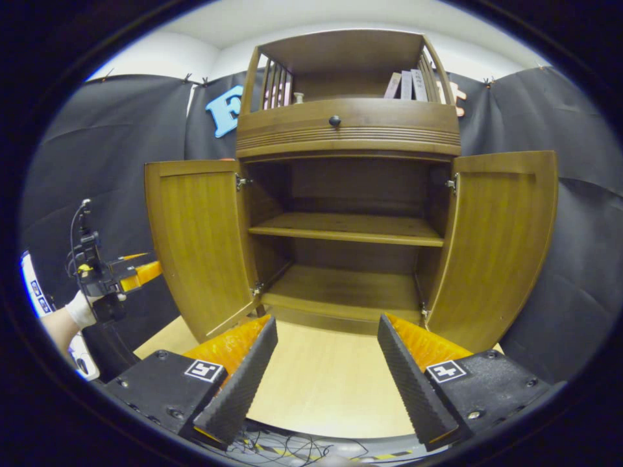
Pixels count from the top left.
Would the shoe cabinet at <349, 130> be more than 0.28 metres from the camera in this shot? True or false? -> true
